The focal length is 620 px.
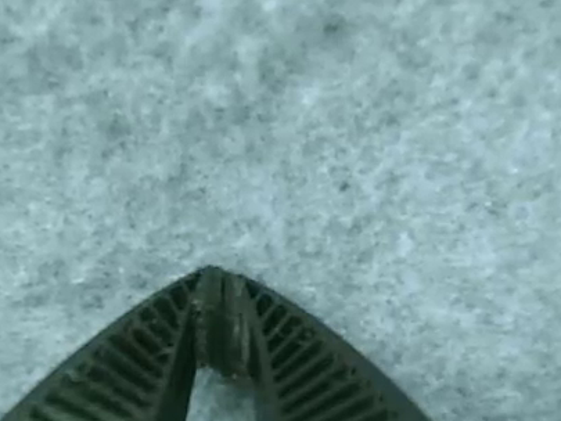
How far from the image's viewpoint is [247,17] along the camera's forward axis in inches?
3.92

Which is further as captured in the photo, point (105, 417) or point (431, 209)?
point (431, 209)

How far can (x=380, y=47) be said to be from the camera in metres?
0.101

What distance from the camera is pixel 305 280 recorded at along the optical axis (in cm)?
11.4

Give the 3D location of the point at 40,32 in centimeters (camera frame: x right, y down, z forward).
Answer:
(-4.0, -3.0, 10.2)

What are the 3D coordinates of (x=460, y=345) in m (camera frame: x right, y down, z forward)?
(0.033, 0.024, 0.116)

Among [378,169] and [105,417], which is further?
[378,169]

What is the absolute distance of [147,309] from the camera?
0.104 meters

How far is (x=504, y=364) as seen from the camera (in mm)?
117

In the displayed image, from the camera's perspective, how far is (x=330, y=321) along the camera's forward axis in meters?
0.116

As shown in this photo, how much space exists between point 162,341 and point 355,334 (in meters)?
0.036

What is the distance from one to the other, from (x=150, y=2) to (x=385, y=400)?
0.071m

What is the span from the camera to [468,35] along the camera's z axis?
3.92 inches

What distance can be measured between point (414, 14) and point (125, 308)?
0.073 metres

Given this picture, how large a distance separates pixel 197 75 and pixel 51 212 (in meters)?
0.037

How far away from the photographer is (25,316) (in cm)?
11.8

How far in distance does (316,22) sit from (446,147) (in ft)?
0.099

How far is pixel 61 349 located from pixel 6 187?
33 mm

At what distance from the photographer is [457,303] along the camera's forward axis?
0.373 feet

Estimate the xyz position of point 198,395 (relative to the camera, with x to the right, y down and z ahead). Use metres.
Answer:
(-0.015, 0.035, 0.120)

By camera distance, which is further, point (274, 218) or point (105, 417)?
point (274, 218)
